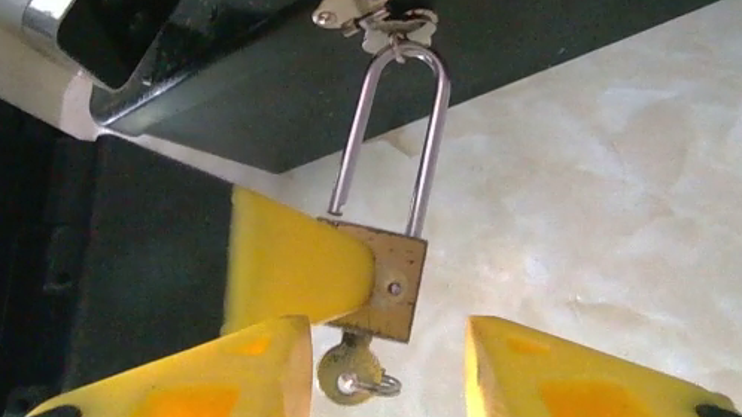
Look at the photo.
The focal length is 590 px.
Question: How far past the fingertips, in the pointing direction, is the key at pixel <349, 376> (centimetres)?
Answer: around 3.2 cm

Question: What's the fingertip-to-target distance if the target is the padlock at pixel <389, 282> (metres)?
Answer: around 0.051 m

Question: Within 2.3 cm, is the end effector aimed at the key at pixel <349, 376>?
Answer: nope

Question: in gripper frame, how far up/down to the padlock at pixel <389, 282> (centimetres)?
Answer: 2.5 cm down

